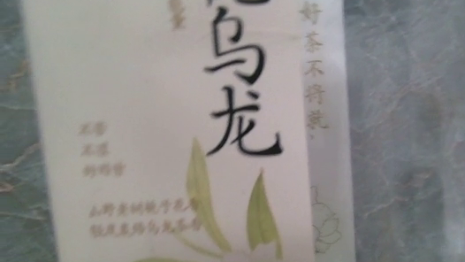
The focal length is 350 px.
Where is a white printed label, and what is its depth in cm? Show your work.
Location: (177, 171)
Endpoints: (46, 168), (306, 153)
Size in pixels = √((306 - 46)² + (168 - 153)²) = 260 px
True size ≈ 4.1 cm
Depth = focal length × true size / size in pixels = 350 × 4.1 / 260 = 5.5 cm
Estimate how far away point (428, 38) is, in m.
0.10
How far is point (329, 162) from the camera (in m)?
0.10
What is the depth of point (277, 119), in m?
0.06
